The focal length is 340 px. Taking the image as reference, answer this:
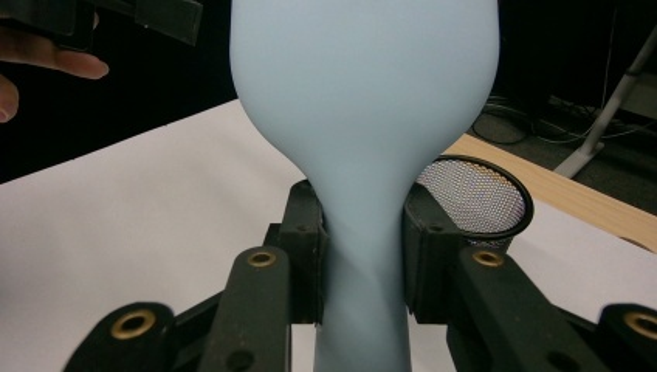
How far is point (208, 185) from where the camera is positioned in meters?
0.407

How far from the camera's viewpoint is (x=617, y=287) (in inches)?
11.53

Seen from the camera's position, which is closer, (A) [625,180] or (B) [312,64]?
(B) [312,64]

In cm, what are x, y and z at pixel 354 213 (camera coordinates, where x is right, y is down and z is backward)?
(0.7, 0.7, -8.5)

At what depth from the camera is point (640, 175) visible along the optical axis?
139.8 cm

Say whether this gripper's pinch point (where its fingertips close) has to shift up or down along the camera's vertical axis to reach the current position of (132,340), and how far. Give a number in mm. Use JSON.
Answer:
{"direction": "down", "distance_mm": 18}

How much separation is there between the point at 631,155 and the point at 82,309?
78.75 inches

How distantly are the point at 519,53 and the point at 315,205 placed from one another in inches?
71.39

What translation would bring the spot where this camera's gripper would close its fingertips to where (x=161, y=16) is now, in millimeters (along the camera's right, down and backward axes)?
(-106, -106, -84)

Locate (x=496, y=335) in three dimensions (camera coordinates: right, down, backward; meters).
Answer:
(0.026, 0.023, -0.051)

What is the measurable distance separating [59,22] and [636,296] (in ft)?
1.381

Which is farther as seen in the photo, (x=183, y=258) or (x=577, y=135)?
(x=577, y=135)

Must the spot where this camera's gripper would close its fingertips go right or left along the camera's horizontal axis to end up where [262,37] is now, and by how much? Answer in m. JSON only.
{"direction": "left", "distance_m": 0.023}

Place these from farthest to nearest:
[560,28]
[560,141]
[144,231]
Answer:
[560,141] > [560,28] > [144,231]

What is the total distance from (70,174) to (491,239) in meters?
0.481

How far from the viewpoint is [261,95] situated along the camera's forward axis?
3.03 inches

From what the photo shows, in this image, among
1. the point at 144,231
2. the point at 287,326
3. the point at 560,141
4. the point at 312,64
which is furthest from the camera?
the point at 560,141

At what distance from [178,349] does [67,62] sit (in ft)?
0.705

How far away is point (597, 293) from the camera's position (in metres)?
0.289

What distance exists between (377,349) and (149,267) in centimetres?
30.0

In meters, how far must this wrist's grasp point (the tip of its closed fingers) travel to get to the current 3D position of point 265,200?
0.285

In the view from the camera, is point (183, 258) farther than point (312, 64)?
Yes

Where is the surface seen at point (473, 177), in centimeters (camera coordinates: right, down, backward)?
(12.2, -0.7, -28.1)

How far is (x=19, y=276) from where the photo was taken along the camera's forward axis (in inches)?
12.27

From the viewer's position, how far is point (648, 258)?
314 mm

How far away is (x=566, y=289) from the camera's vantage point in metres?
0.293

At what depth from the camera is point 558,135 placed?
1.611 m
